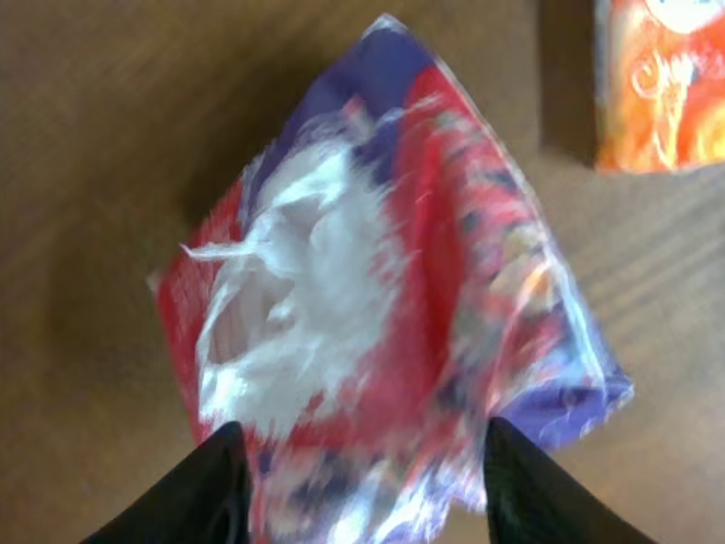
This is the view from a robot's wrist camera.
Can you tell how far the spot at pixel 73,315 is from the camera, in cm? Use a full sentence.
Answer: In camera coordinates, the spot at pixel 73,315 has a depth of 22.4 cm.
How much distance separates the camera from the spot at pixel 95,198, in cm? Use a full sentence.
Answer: Looking through the camera, the spot at pixel 95,198 is about 21.1 cm away.
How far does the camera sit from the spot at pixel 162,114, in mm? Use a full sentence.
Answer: The distance between the lens and the spot at pixel 162,114 is 202 mm.
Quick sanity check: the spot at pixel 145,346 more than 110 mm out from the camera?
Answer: yes
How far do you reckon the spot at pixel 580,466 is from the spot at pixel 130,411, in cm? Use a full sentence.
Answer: The spot at pixel 580,466 and the spot at pixel 130,411 sit about 22.4 cm from each other.
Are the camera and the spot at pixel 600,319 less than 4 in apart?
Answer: no
